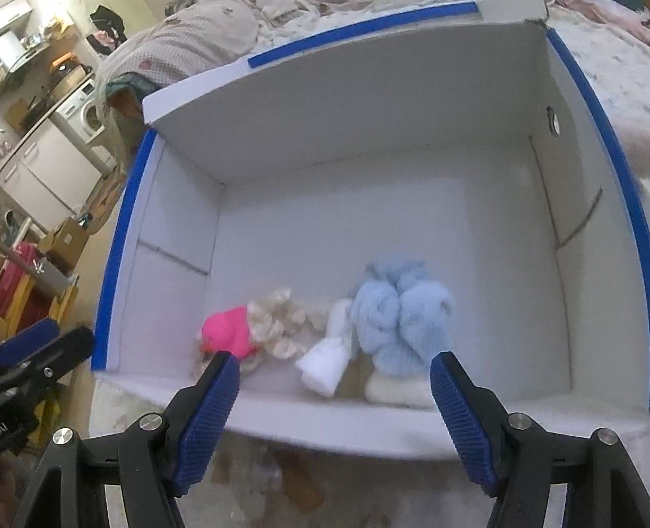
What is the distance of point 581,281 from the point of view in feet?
0.53

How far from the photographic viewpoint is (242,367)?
0.858 ft

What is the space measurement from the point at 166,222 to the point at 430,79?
255mm

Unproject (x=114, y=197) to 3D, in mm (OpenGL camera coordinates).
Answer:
(-1532, 490, -1990)

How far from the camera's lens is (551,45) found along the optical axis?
0.13 meters

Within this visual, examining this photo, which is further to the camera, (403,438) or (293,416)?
(293,416)

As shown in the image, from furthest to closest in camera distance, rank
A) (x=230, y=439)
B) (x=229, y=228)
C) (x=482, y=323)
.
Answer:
1. (x=229, y=228)
2. (x=230, y=439)
3. (x=482, y=323)

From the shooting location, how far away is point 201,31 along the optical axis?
58.4 cm

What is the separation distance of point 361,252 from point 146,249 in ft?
0.61

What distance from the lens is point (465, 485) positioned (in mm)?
165

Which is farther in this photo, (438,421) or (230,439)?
(230,439)

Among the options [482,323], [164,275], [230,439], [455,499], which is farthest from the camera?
[164,275]

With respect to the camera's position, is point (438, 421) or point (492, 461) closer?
point (492, 461)

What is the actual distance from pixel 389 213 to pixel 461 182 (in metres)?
0.07

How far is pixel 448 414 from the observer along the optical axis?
0.291 ft

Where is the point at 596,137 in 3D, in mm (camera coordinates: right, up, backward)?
(136, 66, -113)

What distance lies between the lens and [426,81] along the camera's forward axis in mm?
205

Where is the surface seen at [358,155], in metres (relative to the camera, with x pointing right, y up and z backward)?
(0.032, 0.104, -0.298)

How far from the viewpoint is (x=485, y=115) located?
0.22m

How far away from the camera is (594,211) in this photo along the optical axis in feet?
0.45

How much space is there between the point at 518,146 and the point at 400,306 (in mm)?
185

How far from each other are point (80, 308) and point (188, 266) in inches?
64.92

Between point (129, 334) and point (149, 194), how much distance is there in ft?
0.40
